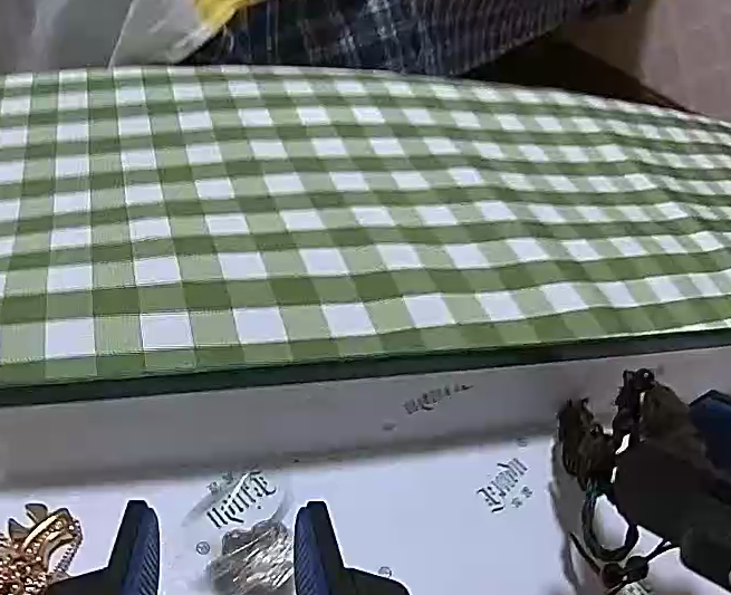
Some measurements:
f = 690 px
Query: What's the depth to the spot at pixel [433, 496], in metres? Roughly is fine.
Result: 0.18 m
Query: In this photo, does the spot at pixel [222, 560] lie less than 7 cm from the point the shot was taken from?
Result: no
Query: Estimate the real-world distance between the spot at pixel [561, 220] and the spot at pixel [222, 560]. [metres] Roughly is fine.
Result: 0.22 m
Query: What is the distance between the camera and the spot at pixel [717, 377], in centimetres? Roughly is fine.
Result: 21 cm
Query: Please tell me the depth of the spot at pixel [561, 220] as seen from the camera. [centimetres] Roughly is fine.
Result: 31 cm
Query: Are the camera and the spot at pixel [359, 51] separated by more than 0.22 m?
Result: yes
